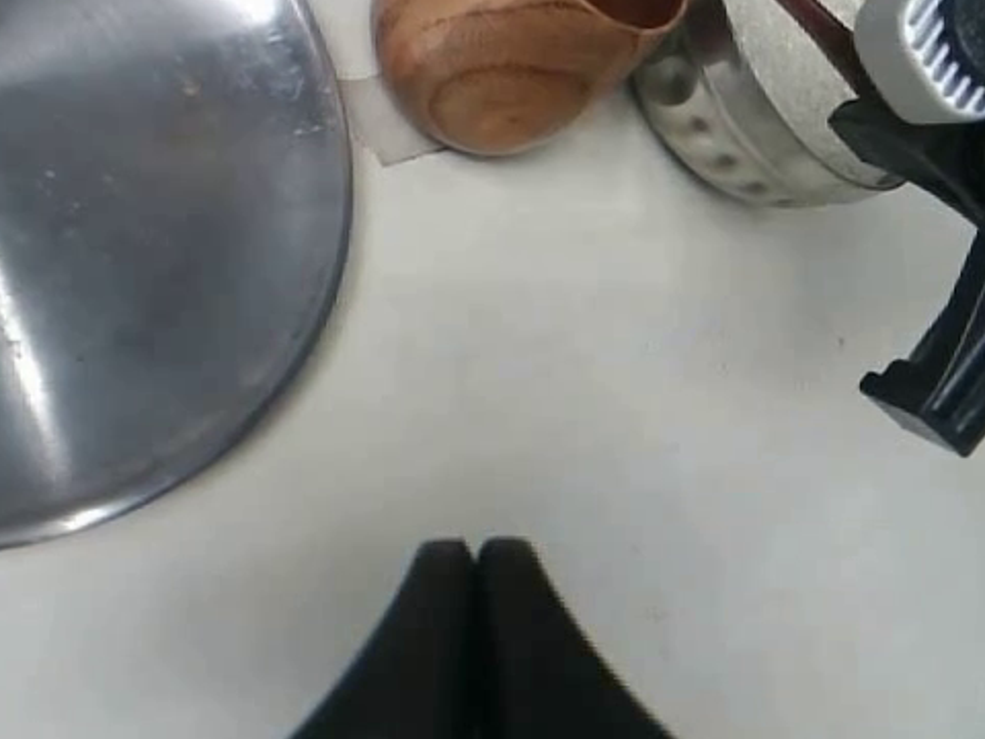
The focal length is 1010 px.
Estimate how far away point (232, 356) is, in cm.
24.7
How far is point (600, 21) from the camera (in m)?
0.262
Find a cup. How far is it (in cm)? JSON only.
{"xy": [518, 9], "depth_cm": 26.3}
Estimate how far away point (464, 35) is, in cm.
27.3
